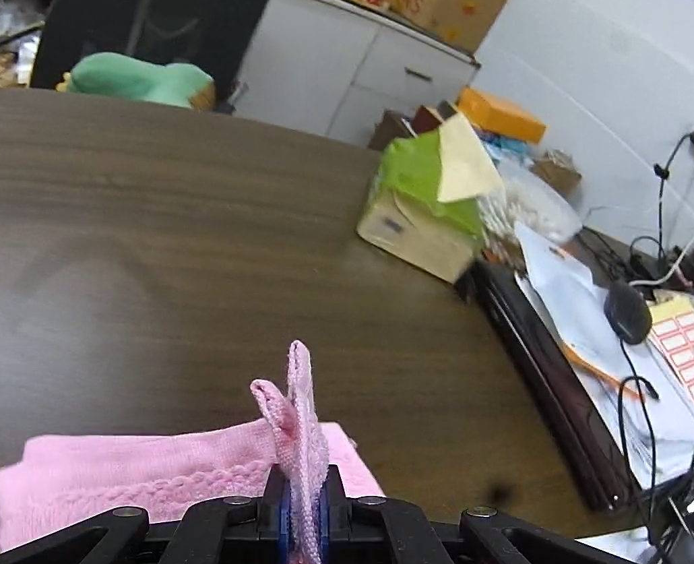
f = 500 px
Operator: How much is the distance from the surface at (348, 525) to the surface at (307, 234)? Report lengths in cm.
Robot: 31.6 cm
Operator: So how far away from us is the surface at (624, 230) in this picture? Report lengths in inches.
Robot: 45.6 in
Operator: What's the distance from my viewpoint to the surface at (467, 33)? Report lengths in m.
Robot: 1.628 m
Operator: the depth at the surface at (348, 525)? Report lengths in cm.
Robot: 9.2 cm
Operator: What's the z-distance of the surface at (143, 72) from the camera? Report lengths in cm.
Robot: 82.4 cm
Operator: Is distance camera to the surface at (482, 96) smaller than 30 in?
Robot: No
